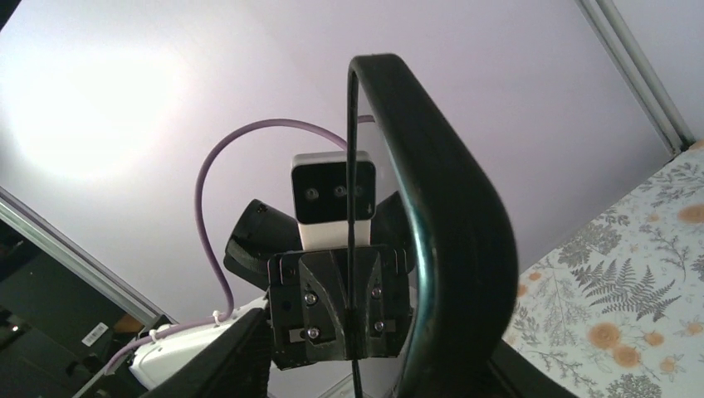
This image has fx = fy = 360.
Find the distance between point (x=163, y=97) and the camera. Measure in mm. Close to 619 millimeters.
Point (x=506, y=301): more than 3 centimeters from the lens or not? yes
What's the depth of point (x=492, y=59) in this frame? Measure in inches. Approximately 25 inches.
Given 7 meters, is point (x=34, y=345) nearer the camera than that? yes
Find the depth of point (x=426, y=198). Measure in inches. Somewhere near 2 inches.
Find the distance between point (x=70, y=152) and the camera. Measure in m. About 0.65 meters from the camera.
